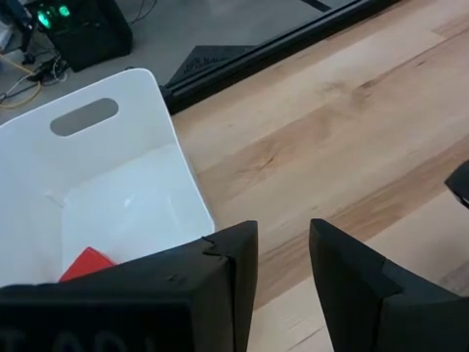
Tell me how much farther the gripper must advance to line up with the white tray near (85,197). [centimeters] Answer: 17.1 cm
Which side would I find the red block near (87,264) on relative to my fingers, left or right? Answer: left
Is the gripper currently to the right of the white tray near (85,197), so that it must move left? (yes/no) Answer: yes
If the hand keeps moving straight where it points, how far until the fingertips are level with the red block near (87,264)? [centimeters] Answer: 9.0 cm
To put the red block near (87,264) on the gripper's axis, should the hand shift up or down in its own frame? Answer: down
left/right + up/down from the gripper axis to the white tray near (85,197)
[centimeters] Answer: 16.6 cm left, 5.9 cm down
